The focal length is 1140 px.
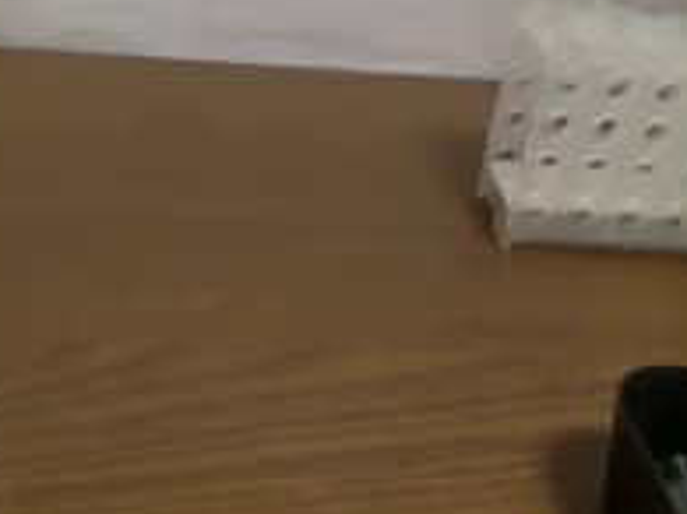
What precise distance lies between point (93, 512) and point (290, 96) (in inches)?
12.38

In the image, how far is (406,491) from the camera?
1.206 ft

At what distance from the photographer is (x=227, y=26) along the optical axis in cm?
62.4

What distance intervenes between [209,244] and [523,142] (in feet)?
0.456

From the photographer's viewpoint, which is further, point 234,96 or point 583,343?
point 234,96

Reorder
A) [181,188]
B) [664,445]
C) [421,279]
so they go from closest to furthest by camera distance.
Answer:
1. [664,445]
2. [421,279]
3. [181,188]

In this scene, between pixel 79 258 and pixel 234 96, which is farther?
pixel 234 96

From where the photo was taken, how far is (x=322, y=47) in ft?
2.099

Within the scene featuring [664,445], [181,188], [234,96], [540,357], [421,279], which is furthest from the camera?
[234,96]

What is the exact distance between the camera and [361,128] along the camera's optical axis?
22.96 inches

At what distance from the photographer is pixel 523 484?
0.380 metres

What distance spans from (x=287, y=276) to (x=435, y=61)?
23.9 cm

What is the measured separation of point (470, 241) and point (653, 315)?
8.3cm

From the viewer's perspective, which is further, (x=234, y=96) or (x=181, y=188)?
(x=234, y=96)

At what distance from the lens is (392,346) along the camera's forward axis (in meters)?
0.433

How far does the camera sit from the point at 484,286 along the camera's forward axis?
0.477 meters

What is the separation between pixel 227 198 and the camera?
0.504 meters

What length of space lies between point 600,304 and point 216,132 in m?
0.203

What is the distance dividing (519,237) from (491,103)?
147mm

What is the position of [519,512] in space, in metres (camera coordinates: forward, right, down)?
(0.368, 0.055, 0.080)

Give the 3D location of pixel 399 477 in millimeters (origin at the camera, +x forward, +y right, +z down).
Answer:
(373, 18, 71)

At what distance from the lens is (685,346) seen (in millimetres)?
463

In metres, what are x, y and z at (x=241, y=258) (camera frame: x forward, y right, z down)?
(0.467, -0.042, 0.000)
